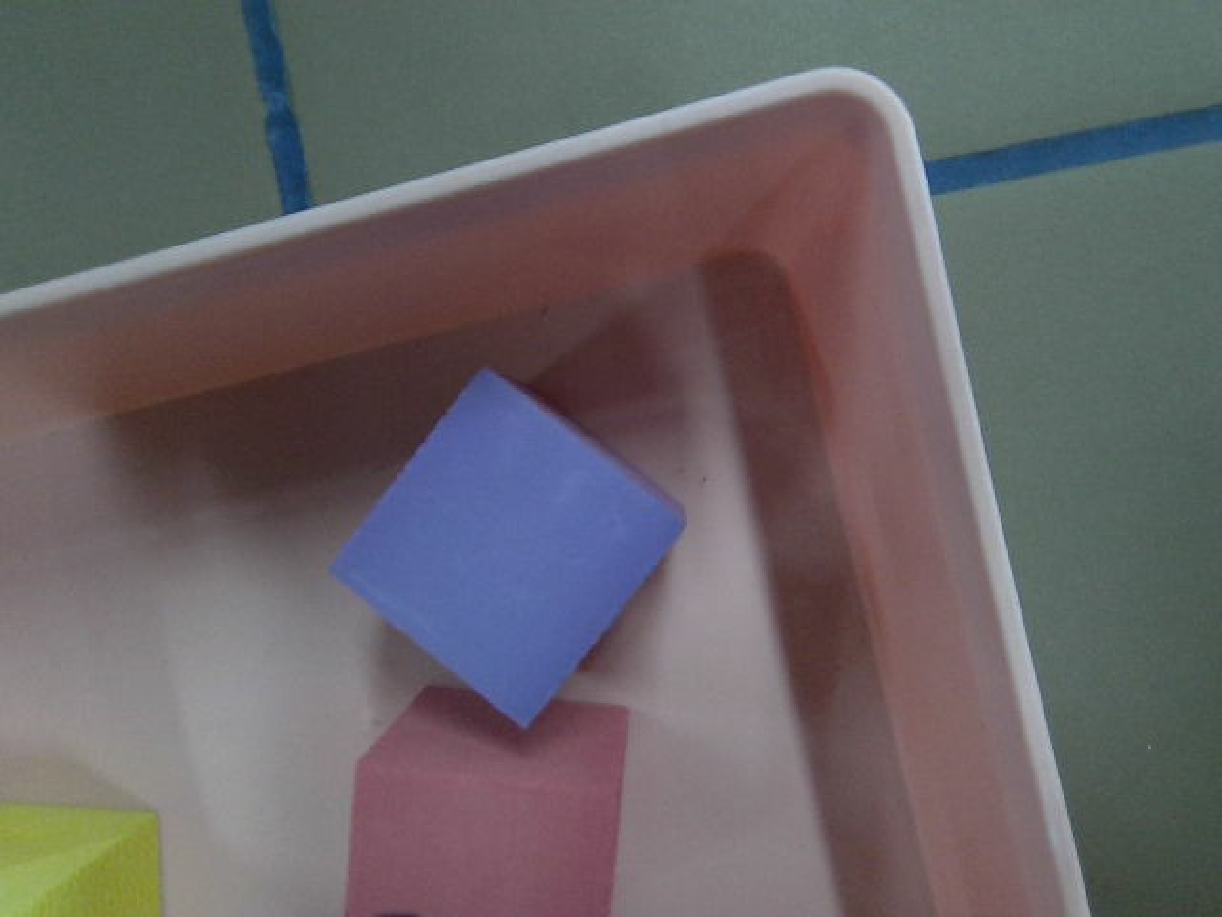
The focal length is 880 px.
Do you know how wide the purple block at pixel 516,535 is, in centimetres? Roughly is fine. 6 centimetres
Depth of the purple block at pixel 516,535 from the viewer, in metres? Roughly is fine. 0.21 metres
